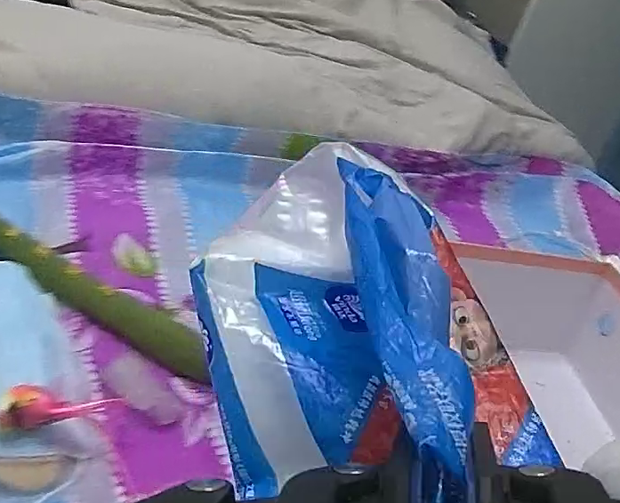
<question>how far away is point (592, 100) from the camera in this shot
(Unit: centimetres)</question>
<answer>227.3</answer>
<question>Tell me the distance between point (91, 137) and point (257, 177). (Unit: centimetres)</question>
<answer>19.4</answer>
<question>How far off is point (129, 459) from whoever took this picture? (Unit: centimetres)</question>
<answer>44.3</answer>
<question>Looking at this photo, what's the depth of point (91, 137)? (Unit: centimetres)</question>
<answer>69.7</answer>
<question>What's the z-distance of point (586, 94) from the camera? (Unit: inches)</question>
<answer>88.4</answer>
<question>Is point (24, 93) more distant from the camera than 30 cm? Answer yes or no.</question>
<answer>yes</answer>
